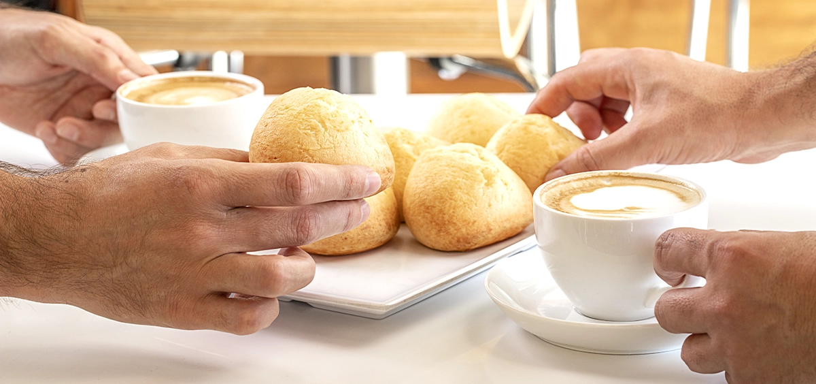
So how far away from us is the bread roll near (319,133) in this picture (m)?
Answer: Roughly 0.634 metres from the viewpoint.
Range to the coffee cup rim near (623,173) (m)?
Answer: It's 0.654 metres away.
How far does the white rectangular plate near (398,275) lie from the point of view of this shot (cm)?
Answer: Around 67.9 centimetres.
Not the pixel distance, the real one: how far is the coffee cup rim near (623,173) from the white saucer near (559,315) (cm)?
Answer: Around 9.1 centimetres, point to point.
